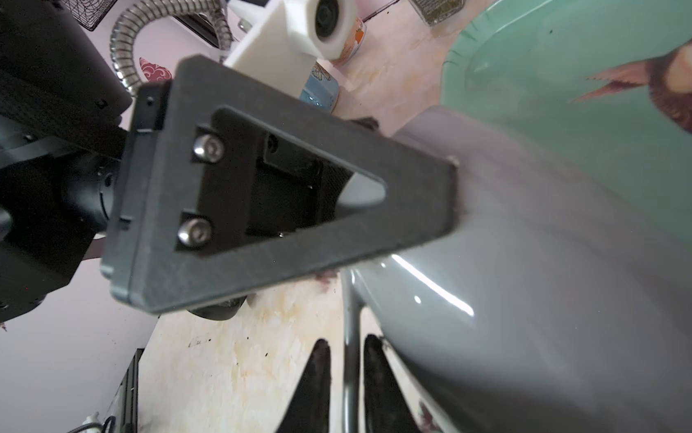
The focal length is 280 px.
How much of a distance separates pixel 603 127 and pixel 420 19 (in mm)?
236

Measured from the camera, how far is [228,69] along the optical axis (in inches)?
2.55

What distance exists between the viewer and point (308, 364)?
8.3 centimetres

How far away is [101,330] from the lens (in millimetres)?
654

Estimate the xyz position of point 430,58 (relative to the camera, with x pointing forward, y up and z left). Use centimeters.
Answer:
(26.2, 14.7, -8.3)

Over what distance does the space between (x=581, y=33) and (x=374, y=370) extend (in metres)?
0.21

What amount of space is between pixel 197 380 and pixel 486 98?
0.46 m

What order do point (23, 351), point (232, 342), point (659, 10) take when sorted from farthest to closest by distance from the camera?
1. point (23, 351)
2. point (232, 342)
3. point (659, 10)

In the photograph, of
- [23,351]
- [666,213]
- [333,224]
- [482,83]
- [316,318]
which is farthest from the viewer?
[23,351]

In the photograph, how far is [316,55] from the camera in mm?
109

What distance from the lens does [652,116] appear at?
12.4cm

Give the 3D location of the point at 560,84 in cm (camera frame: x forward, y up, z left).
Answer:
(15.9, 7.4, -12.7)

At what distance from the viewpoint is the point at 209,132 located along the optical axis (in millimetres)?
65

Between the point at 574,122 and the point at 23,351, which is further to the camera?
the point at 23,351

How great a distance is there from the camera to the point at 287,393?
249mm

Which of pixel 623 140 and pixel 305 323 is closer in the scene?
pixel 623 140

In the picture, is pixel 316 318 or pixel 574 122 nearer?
pixel 574 122

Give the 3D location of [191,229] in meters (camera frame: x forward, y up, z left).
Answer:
(0.065, -0.002, 0.036)

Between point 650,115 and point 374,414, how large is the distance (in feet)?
0.56

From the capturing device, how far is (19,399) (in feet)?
1.96

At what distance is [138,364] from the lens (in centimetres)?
64.4

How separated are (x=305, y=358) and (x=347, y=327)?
0.18 meters

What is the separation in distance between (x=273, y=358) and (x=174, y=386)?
0.27m
